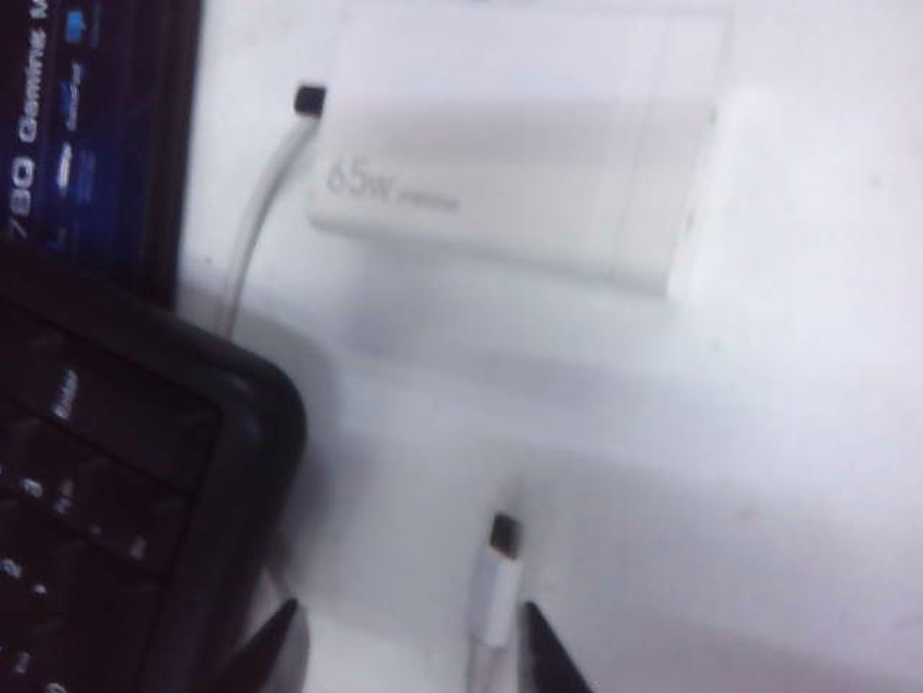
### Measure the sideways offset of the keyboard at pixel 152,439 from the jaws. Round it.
Left: 5 centimetres.

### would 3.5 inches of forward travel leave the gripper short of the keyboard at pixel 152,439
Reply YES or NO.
NO.

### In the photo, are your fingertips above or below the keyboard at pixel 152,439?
Below.

